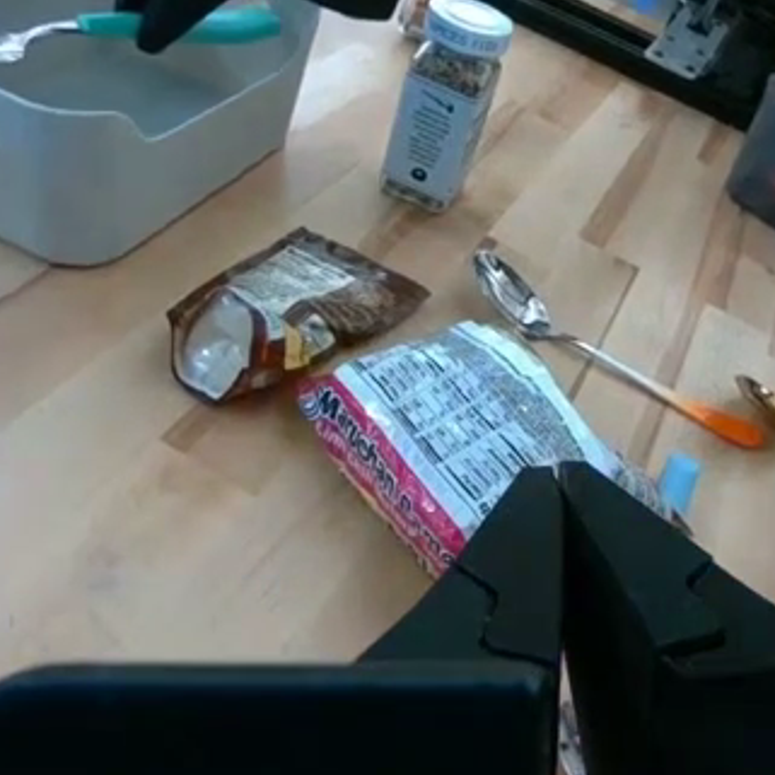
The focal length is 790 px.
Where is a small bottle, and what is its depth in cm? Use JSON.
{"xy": [455, 71], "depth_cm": 39.5}
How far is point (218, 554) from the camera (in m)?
0.268
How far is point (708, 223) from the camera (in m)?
0.540
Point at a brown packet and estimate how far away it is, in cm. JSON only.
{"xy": [305, 300], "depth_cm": 34.7}
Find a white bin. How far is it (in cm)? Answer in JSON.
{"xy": [68, 146], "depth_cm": 28.9}
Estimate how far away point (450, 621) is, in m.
0.064
